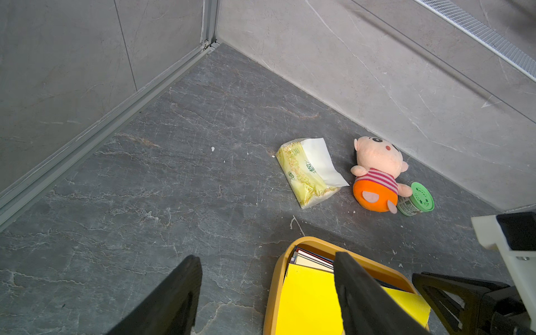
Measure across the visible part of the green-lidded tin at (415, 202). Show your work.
Real size ≈ 7.9 cm
Edges: (403, 214), (428, 191)
Apparent size = √((428 − 403)² + (214 − 191)²) = 34 px
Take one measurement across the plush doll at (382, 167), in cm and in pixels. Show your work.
Real size ≈ 15.3 cm
Edges: (379, 211), (385, 140)
Apparent size = √((385 − 379)² + (211 − 140)²) = 71 px
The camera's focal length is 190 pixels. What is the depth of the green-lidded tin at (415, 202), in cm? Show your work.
Depth = focal length × real size / apparent size = 190 × 7.9 / 34 = 44.1 cm
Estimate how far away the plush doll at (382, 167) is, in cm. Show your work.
Depth = focal length × real size / apparent size = 190 × 15.3 / 71 = 40.9 cm
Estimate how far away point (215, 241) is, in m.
0.298
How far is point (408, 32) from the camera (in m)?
0.434
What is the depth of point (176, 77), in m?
0.436
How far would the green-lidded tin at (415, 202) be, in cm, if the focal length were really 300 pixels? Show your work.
Depth = focal length × real size / apparent size = 300 × 7.9 / 34 = 69.7 cm
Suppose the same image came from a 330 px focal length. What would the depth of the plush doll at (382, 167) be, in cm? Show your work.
Depth = focal length × real size / apparent size = 330 × 15.3 / 71 = 71.1 cm
